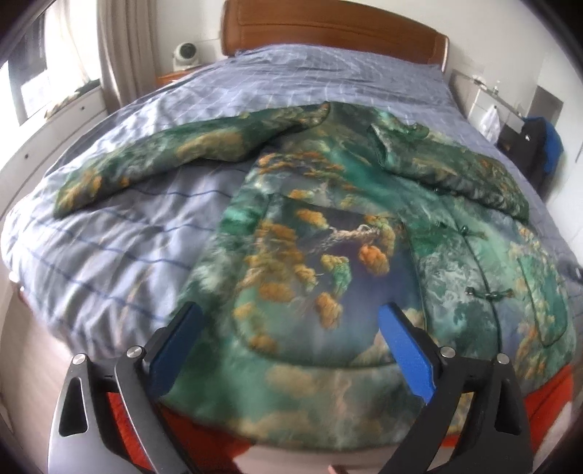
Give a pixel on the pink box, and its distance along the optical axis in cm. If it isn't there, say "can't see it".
can't see it
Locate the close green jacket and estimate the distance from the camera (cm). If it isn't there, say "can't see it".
[328, 255], 18 centimetres
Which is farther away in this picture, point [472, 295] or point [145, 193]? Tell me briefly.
Point [145, 193] is more distant.
